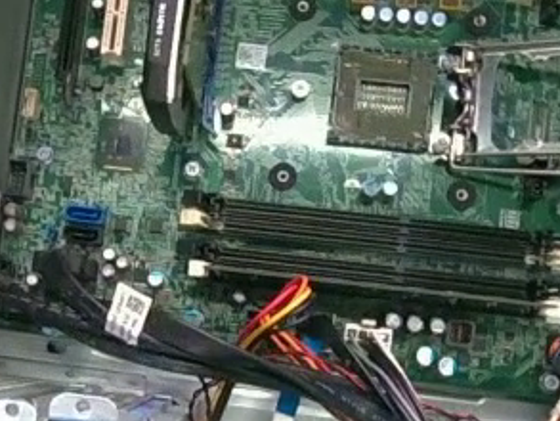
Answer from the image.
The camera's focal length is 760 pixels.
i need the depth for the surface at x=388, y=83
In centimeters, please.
About 33.9 cm.
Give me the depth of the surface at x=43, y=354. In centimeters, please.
About 32.4 cm.
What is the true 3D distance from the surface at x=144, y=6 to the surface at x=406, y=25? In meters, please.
About 0.113 m.
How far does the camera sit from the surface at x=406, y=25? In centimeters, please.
About 34.5 cm.
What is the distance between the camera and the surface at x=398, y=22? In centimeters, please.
About 34.2 cm.
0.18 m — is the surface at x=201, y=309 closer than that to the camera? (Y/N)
N.
